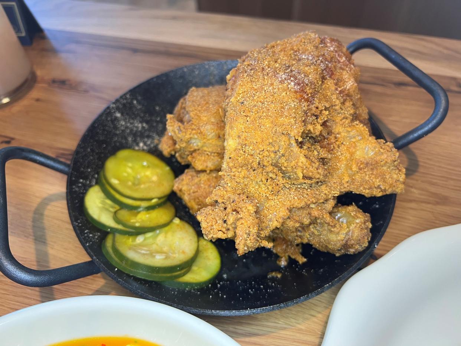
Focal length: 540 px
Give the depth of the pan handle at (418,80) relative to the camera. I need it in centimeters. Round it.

38cm

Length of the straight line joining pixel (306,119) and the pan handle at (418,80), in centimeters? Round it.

10cm

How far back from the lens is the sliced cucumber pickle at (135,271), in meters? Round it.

0.33m

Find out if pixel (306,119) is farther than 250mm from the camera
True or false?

true

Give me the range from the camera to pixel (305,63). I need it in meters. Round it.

0.35m

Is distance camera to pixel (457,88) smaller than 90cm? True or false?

true

